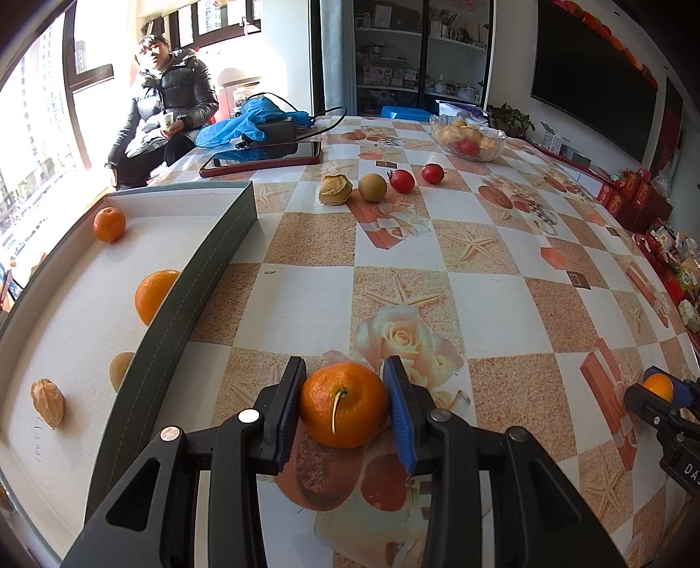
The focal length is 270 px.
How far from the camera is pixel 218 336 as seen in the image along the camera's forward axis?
0.138 metres

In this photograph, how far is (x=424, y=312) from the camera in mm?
149

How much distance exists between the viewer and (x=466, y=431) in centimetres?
6.7

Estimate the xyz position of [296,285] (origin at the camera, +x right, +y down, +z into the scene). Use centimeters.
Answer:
(-2.9, -0.8, 16.3)

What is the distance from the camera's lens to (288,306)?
6.00 inches

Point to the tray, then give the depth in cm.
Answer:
(192, 288), 13.4 cm

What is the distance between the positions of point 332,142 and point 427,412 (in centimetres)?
38.6

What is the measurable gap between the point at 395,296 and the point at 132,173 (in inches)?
58.26

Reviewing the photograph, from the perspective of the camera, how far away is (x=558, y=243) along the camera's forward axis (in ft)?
0.660

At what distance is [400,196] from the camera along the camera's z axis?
0.777 ft

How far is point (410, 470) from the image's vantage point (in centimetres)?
6.4

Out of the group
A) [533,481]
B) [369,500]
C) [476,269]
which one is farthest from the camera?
[476,269]

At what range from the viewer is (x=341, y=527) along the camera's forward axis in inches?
3.08

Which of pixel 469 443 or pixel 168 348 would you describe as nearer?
pixel 469 443

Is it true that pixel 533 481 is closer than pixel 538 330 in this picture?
Yes

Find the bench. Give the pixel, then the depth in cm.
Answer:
(490, 306), 15.1 cm

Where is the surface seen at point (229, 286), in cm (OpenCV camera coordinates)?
(-7.4, -0.8, 16.4)

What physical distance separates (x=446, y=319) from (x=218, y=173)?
0.310 m

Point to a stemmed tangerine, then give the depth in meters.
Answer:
[343, 404], 0.090 meters

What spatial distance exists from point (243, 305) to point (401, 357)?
95mm
